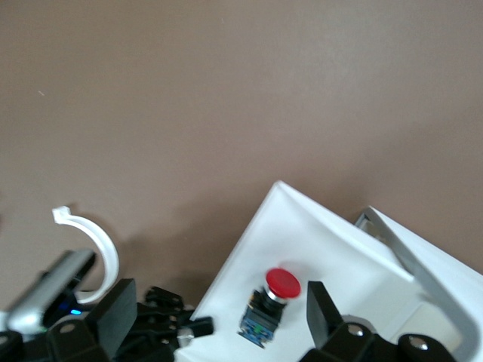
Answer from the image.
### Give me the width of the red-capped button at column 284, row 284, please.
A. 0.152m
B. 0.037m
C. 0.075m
B

